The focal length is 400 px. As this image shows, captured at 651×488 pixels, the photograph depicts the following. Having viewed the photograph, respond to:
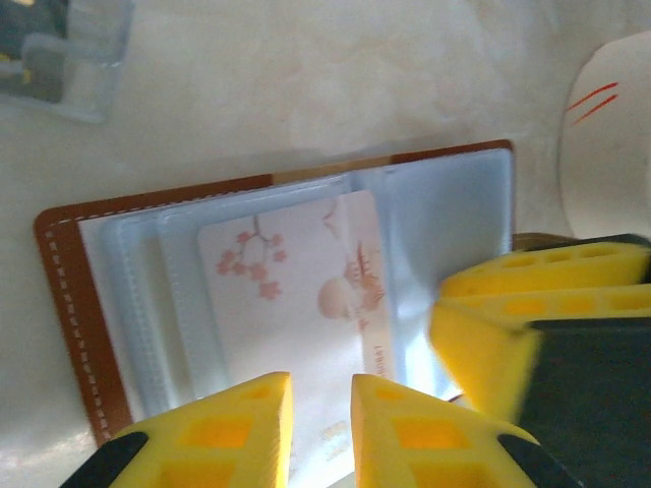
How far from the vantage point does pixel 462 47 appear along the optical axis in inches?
5.99

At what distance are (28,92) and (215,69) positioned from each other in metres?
0.04

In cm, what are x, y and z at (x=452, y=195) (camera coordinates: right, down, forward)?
(4.7, -1.8, 14.0)

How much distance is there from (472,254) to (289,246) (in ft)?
0.25

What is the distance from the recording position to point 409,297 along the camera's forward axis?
0.14 m

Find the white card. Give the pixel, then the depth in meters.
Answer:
(285, 295), 0.113 meters

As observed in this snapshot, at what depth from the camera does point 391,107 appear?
0.453ft

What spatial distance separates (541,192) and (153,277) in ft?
0.58

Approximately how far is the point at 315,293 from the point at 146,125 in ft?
0.21

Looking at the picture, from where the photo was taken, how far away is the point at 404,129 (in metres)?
0.14

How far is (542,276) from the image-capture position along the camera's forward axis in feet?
0.42

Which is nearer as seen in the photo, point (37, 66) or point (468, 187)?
point (37, 66)

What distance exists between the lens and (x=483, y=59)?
0.16 meters

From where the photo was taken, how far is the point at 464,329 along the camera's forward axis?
11.4cm

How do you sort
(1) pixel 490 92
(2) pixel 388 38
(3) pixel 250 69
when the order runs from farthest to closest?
(1) pixel 490 92 > (2) pixel 388 38 > (3) pixel 250 69

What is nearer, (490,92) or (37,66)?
(37,66)

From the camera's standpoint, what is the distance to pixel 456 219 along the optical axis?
14.3cm

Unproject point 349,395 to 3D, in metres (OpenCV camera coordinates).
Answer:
(0.010, 0.048, 0.129)
